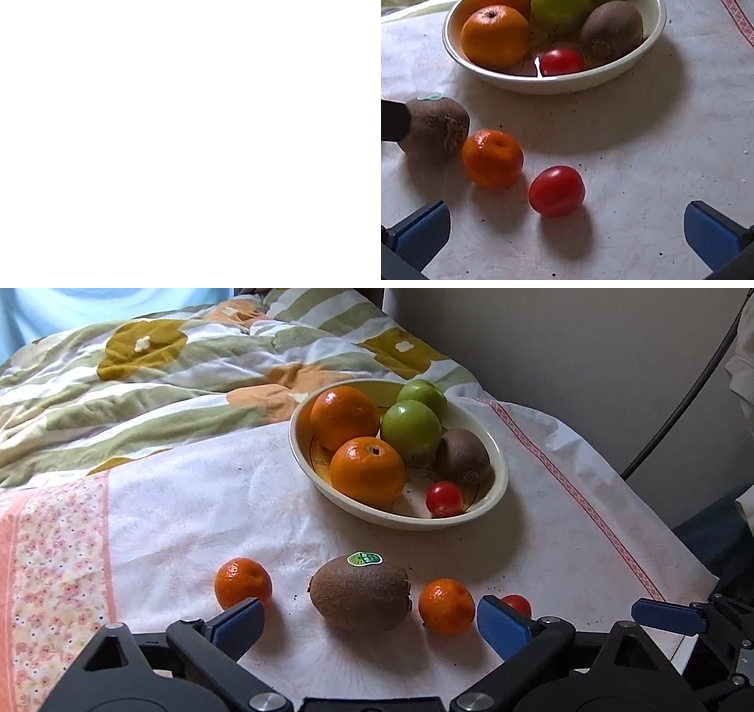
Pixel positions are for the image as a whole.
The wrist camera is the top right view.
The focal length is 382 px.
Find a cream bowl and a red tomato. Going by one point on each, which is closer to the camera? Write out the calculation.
Cream bowl: at (648, 0), depth ~ 34.5 cm
Red tomato: at (557, 190), depth ~ 21.8 cm
Comparison: 21.8 < 34.5
Answer: red tomato
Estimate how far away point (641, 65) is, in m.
0.32
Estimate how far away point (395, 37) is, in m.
0.39
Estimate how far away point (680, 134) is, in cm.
26.9
